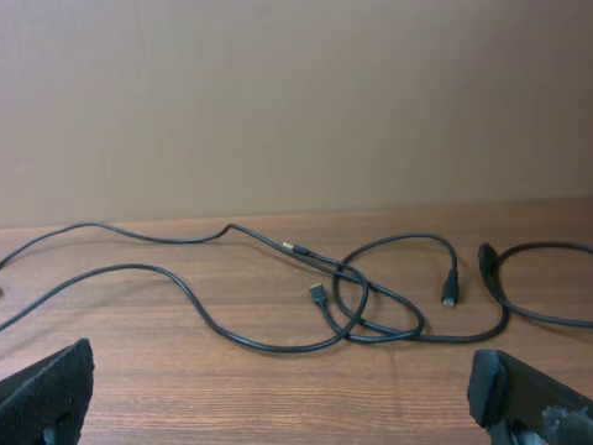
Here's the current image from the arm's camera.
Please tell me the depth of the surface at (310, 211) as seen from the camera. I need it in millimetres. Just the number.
631

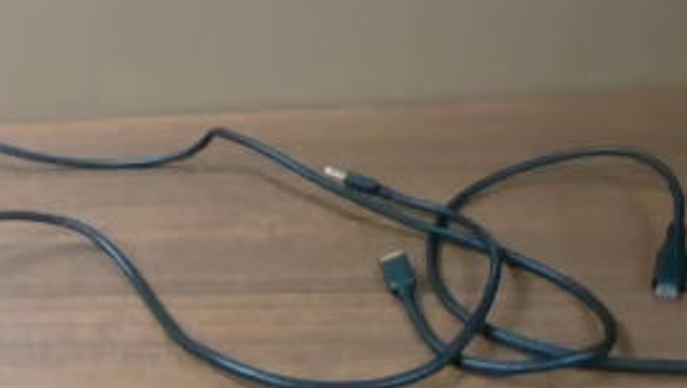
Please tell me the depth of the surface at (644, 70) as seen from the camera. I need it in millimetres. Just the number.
610

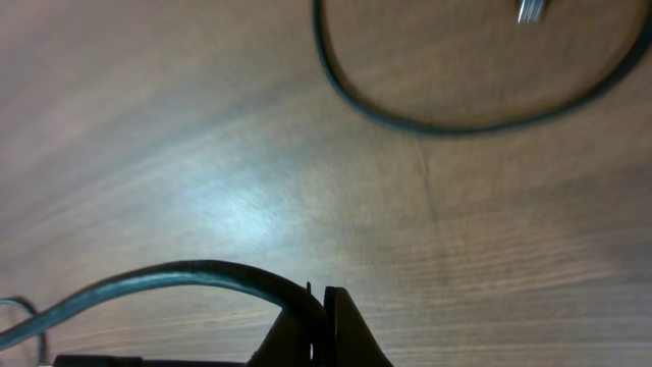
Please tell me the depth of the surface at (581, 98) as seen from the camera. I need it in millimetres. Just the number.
162

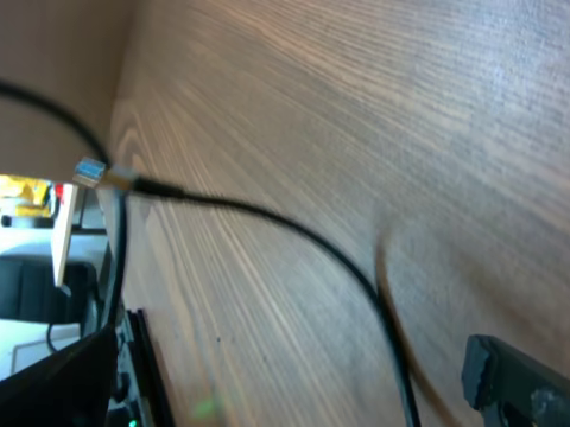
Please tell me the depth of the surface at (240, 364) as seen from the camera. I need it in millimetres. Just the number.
284

